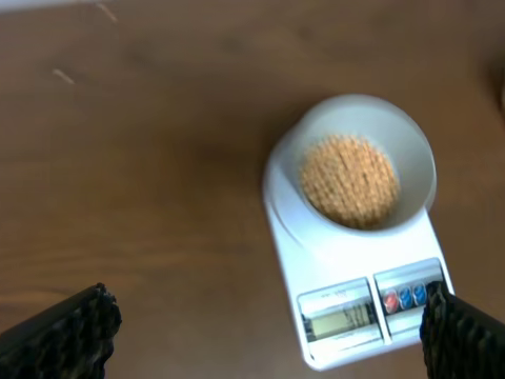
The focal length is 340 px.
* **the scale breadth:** 13.1 cm
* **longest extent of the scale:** 23.5 cm
